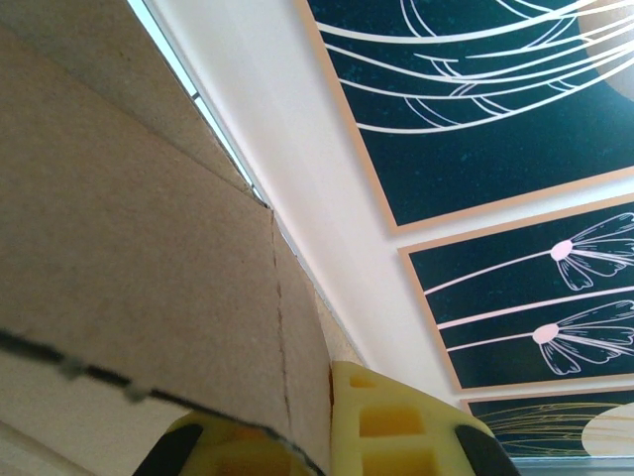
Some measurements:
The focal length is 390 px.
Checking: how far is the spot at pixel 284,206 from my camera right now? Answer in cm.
45.4 cm.
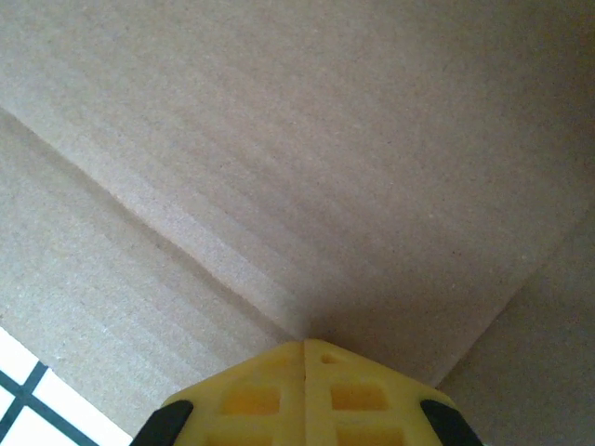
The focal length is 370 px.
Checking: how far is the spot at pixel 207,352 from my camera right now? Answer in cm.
9.9 cm.
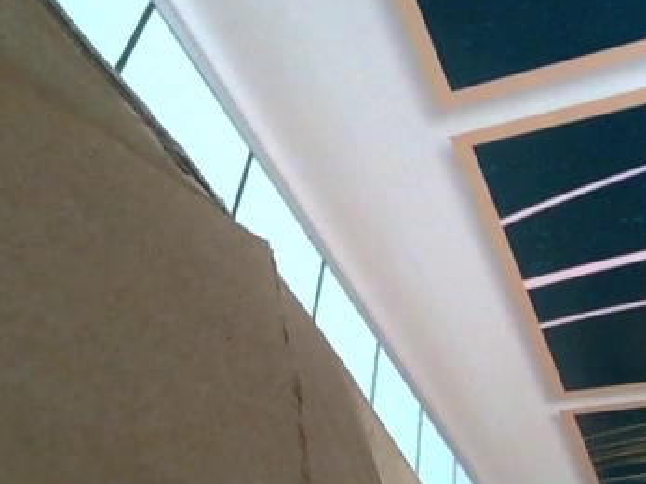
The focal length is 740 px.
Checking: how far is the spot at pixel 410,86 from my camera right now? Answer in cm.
43.8 cm.
